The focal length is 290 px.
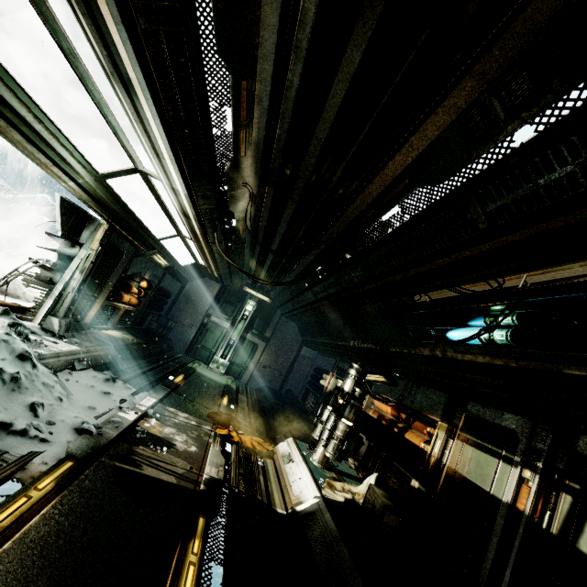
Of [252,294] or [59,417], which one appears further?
[252,294]

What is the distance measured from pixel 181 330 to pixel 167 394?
7771mm

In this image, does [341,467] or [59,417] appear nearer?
[59,417]

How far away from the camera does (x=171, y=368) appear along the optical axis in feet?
35.4

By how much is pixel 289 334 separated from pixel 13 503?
1359cm

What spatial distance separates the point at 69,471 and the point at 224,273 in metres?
9.88

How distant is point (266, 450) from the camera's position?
7.02 metres

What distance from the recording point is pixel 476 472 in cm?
468

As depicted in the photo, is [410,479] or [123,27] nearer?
[123,27]

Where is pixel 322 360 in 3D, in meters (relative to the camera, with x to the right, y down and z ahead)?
(1.45, 3.38, 14.73)

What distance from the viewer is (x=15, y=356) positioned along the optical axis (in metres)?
4.31

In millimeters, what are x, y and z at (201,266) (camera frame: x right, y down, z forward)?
(-4034, -1184, 12844)

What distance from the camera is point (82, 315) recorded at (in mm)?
7516

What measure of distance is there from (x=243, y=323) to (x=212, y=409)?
7083 mm

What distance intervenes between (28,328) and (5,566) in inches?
196

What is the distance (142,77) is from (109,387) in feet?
19.1

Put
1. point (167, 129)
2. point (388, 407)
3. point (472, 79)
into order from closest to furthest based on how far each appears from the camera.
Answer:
point (472, 79)
point (167, 129)
point (388, 407)

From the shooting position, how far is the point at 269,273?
37.1 ft

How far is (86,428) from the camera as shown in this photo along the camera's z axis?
4.22 meters

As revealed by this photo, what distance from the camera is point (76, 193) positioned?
17.4 ft

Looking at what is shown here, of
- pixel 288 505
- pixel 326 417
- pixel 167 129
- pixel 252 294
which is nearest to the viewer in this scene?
pixel 167 129

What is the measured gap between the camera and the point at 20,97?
330 cm

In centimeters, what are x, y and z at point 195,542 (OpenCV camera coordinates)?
(-108, 276, 326)
